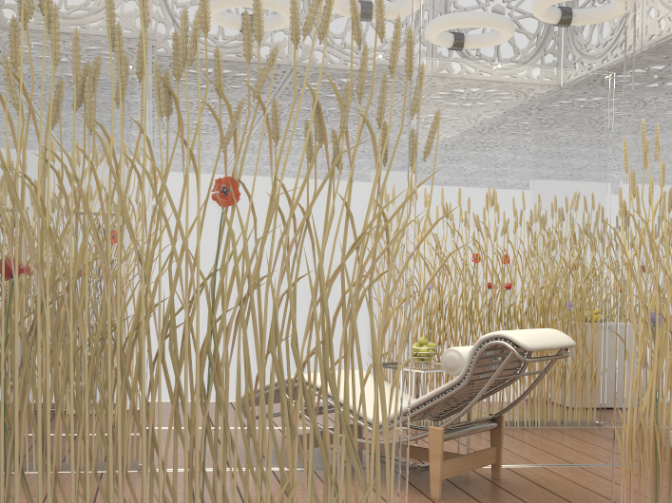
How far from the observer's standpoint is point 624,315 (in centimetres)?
355

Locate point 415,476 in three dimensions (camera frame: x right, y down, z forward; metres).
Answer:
(0.42, 1.18, 4.39)

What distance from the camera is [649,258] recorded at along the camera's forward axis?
3.53 m

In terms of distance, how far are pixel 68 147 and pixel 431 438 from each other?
2.61 meters

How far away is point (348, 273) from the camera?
1.97 m

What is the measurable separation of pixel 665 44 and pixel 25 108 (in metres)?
2.74

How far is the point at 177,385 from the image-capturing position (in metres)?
1.88

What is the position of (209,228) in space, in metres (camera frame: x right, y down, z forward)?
(-0.29, -0.05, 1.91)

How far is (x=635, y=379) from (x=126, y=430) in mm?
2369

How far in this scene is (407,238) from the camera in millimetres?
2007

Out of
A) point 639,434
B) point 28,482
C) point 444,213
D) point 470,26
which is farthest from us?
point 470,26

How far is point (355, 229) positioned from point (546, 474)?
3090 mm

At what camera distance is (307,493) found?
194 centimetres

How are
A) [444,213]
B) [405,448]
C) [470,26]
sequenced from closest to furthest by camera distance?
[405,448] < [444,213] < [470,26]

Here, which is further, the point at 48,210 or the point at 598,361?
the point at 598,361

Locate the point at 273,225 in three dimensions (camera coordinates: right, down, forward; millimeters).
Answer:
(-145, -60, 1940)

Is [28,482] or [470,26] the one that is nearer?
[28,482]

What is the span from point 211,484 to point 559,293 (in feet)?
15.3

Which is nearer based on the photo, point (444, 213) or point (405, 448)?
point (405, 448)

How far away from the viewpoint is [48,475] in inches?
71.5

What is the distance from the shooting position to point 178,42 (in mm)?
1906

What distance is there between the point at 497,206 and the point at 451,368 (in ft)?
7.71

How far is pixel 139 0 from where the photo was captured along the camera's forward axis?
6.20 feet
